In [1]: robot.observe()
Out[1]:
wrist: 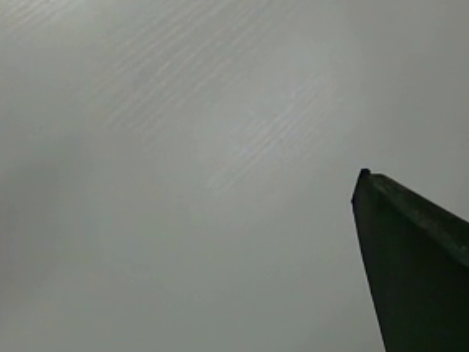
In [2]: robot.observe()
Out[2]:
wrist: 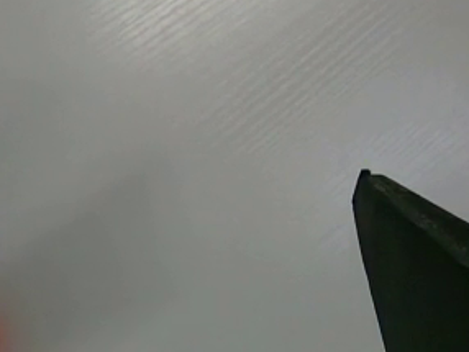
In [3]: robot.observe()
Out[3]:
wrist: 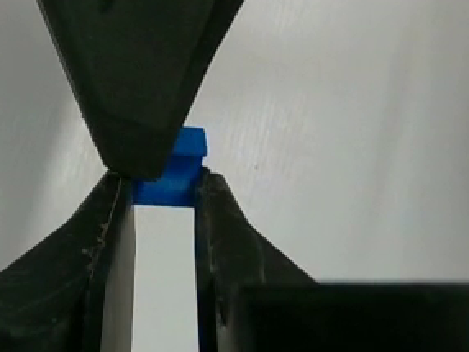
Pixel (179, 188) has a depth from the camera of 5.5 in.
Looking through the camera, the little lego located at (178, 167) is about 5.4 in away.
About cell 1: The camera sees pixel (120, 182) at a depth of 14.5 in.
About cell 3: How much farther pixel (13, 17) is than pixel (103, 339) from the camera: 8.8 in.
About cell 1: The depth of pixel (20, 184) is 13.6 in.
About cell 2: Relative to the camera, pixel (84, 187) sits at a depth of 13.1 in.
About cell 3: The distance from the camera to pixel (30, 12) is 12.5 in.
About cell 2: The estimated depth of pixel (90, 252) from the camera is 13.3 in.
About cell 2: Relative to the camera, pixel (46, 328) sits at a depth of 13.4 in.
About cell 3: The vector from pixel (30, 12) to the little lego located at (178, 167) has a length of 8.5 in.
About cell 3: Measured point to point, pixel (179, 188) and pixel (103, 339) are 2.2 in apart.
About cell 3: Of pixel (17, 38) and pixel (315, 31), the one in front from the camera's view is pixel (17, 38).
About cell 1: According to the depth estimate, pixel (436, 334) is 4.2 in from the camera.
